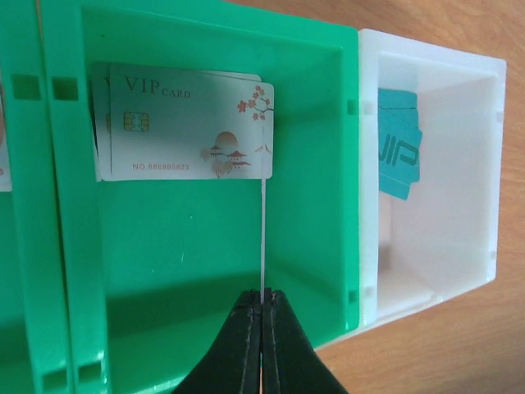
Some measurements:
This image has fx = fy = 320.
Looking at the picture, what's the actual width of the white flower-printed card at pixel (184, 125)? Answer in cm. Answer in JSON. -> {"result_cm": 5.4}
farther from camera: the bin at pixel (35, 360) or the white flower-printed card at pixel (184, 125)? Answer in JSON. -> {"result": "white flower-printed card"}
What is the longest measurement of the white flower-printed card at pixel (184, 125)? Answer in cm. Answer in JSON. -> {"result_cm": 8.4}
